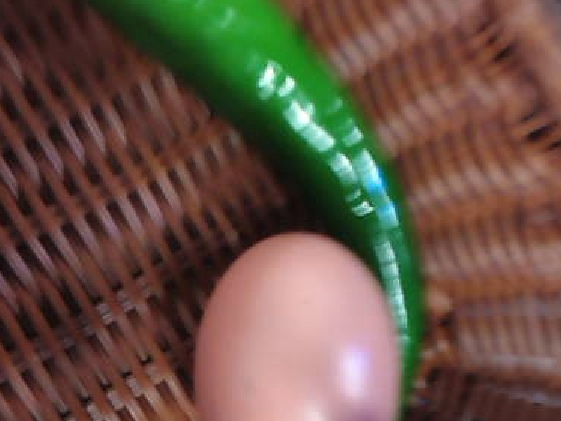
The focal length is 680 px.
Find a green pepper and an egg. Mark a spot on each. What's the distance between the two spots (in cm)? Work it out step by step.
Green pepper: at (183, 2), depth ≈ 13.7 cm
Egg: at (297, 343), depth ≈ 13.0 cm
Difference across the image ≈ 7.2 cm
Depth difference = 13.7 - 13.0 = 0.7 cm
Distance = sqrt(difference across the image^2 + depth difference^2) = sqrt(7.2^2 + 0.7^2) = 7.2 cm
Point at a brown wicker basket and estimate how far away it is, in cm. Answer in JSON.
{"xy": [71, 198], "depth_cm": 15.7}
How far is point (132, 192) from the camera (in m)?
0.16
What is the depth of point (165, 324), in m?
0.16
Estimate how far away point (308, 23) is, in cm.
16.4
